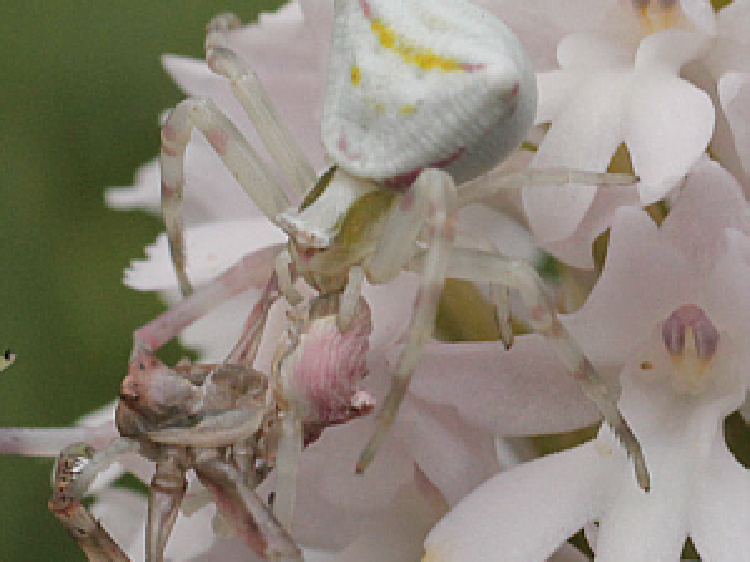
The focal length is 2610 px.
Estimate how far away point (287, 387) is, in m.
0.057
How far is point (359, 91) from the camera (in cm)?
6.0
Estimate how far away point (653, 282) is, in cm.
5.8
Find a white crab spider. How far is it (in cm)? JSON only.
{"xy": [392, 169], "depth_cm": 6.0}
